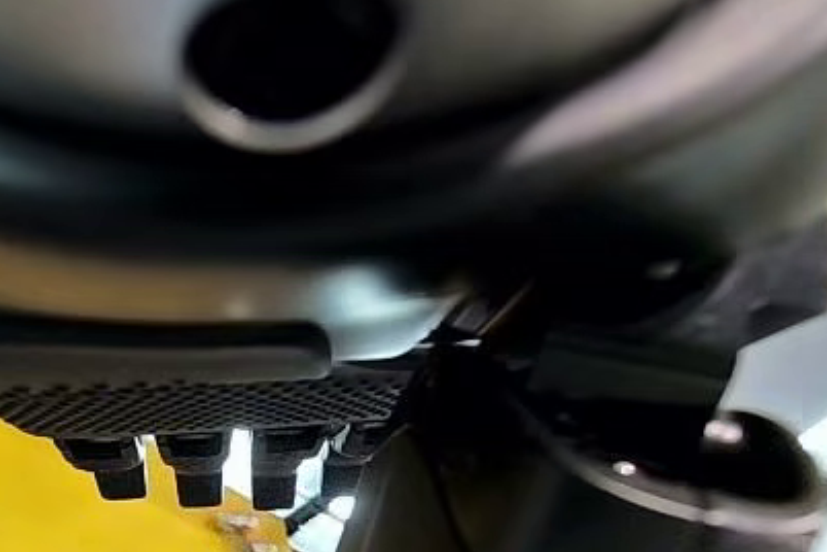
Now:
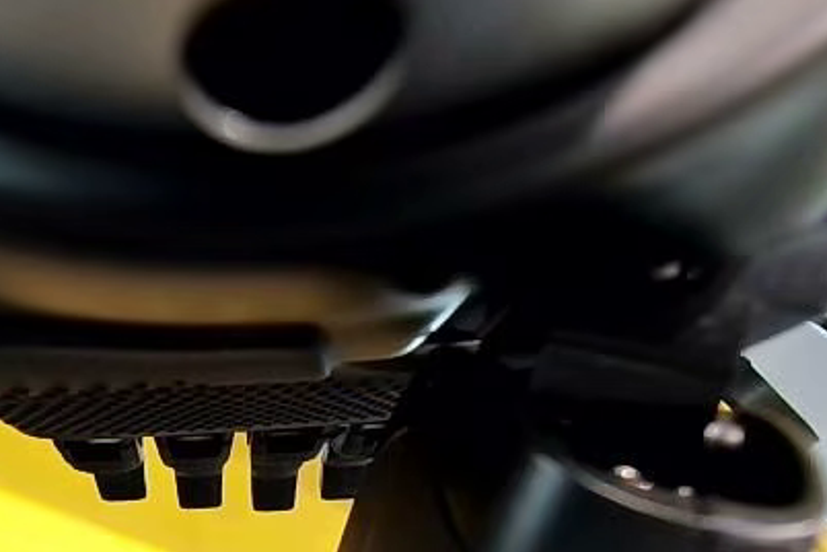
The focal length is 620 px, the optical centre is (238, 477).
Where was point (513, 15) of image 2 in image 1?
on the gripper
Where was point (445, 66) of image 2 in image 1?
on the gripper
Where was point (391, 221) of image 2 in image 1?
on the gripper
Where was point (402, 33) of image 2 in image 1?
on the gripper
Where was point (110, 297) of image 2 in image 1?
on the gripper
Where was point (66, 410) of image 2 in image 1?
on the gripper
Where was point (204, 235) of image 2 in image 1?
on the gripper
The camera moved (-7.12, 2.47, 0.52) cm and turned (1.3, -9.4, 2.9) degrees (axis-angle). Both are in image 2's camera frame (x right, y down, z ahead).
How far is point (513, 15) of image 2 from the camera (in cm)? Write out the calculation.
In image 1: it moves with the camera, so can't triangulate
Depth ≈ 4.2 cm
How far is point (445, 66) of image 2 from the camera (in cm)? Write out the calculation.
In image 1: it moves with the camera, so can't triangulate
Depth ≈ 4.5 cm
